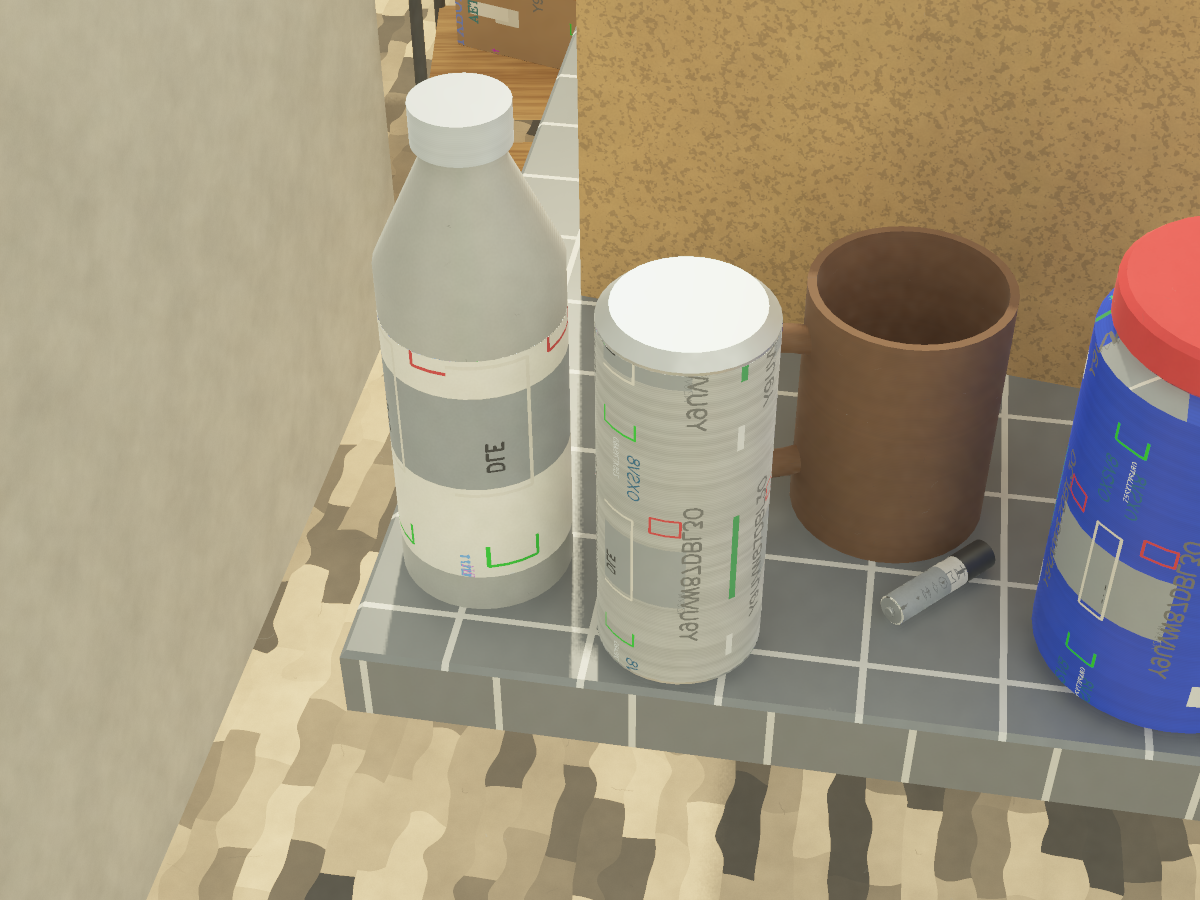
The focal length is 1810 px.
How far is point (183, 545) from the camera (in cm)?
138.0
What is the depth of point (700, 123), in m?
0.67
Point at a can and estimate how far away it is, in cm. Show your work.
Pixel: (683, 464)
Endpoints: (596, 470), (771, 470)
Span in pixels = 771 − 596 = 175 px
Physical span ≈ 5.1 cm
Depth = focal length × physical span ÷ span in pixels = 1810 × 5.1 ÷ 175 = 52.7 cm
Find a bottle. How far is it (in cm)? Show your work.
Pixel: (475, 355)
Endpoints: (380, 343), (568, 338)
Span in pixels = √((568 − 380)² + (343 − 338)²) = 188 px
Physical span ≈ 5.7 cm
Depth = focal length × physical span ÷ span in pixels = 1810 × 5.7 ÷ 188 = 54.9 cm
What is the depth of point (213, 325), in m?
1.39
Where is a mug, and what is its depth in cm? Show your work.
Pixel: (895, 403)
Endpoints: (857, 557), (916, 227)
Span in pixels = √((916 − 857)² + (557 − 227)²) = 335 px
Physical span ≈ 11.3 cm
Depth = focal length × physical span ÷ span in pixels = 1810 × 11.3 ÷ 335 = 61.1 cm
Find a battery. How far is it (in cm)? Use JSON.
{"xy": [937, 581], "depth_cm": 59.8}
